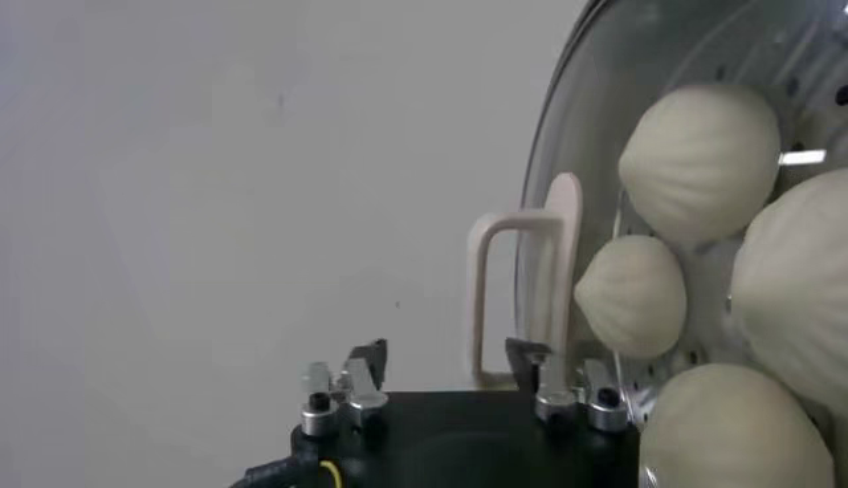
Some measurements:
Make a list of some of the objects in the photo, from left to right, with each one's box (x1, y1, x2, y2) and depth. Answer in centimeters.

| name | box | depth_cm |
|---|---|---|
| white steamed bun | [575, 236, 686, 358] | 24.8 |
| white steamed bun | [619, 85, 780, 243] | 18.6 |
| white steamed bun | [640, 365, 835, 488] | 17.2 |
| white steamed bun | [731, 170, 848, 415] | 12.6 |

